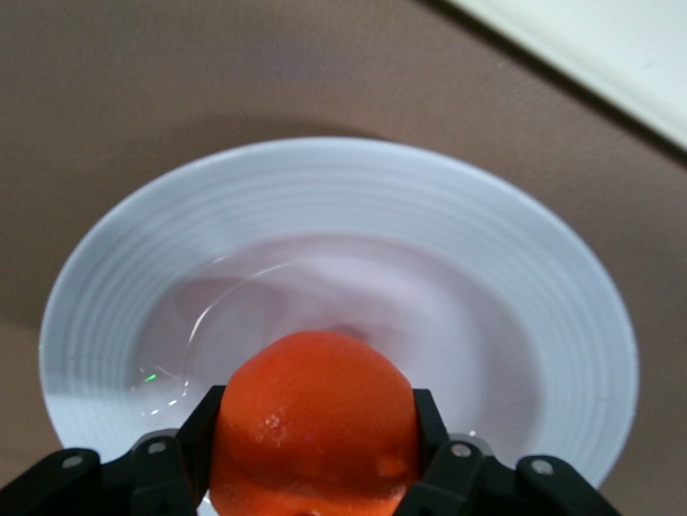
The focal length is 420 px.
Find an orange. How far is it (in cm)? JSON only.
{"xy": [316, 432], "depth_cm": 11.5}
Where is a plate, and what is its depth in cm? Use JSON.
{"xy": [397, 246], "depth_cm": 14.8}
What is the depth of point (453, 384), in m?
0.174
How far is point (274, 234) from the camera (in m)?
0.148
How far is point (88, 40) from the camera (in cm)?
12.9
